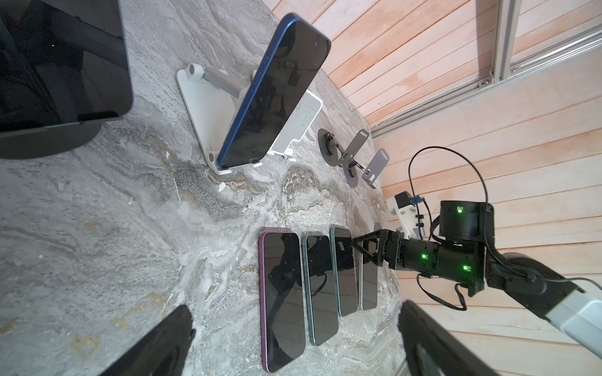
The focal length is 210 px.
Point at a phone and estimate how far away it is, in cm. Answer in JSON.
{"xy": [298, 51], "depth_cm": 17.0}
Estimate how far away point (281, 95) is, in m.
0.20
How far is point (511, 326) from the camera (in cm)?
54.4
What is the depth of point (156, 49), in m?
0.22
